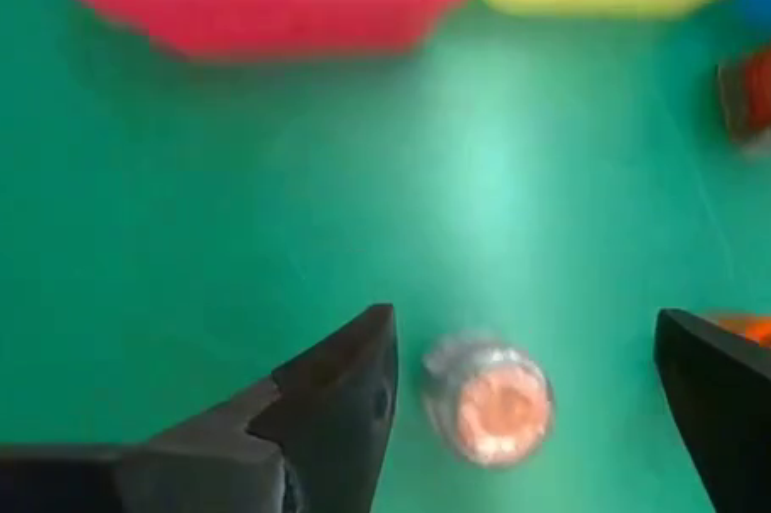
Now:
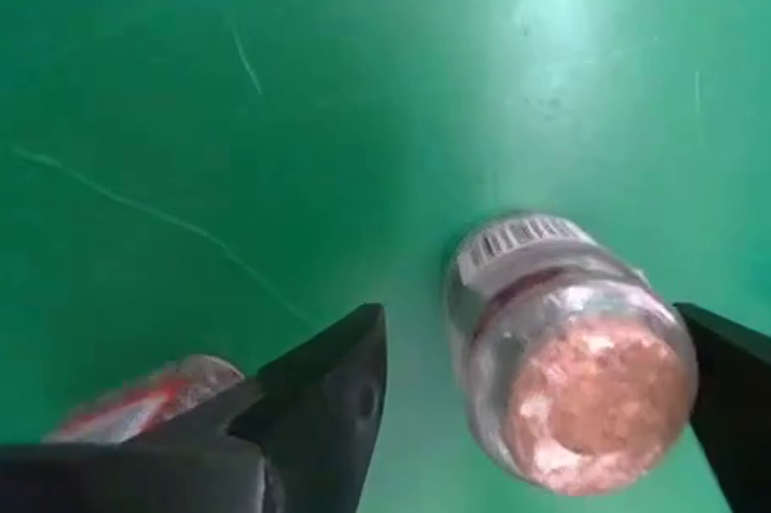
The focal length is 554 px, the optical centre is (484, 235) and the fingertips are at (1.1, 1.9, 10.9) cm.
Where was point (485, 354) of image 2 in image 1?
[445, 400]
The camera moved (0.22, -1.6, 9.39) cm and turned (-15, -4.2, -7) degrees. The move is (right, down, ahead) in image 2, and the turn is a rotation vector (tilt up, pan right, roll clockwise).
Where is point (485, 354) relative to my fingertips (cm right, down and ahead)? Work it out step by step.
Same point in image 1: (445, 400)
Lens distortion: small
Without the rotation = (445, 400) rotated by (15, 4.2, 7) degrees = (476, 247)
Parallax in y = 247 − 354 = -107 px
Pixels from centre = 247 − 235 = 12 px
Depth = (focal length × move down − pixels from centre × move ahead) ÷ parallax = (554 × (-1.6) − 12 × 9.39) ÷ (-107) = (-886.4 − 112.68) ÷ (-107) = -999.08 ÷ (-107) = 9.3 cm
Right of the camera = (x − centre x) × depth ÷ focal length = (485 − 484) × 9.3 ÷ 554 = 0.0 cm
Down from the camera = (y − centre y) × depth ÷ focal length = (354 − 235) × 9.3 ÷ 554 = 2.0 cm
From the fingertips = (right, down, depth) − fingertips = (0.0, 2.0, 9.3) − (1.1, 1.9, 10.9) = (-1.1, 0.1, -1.6) cm
Would closing now pinch that exact spot? yes
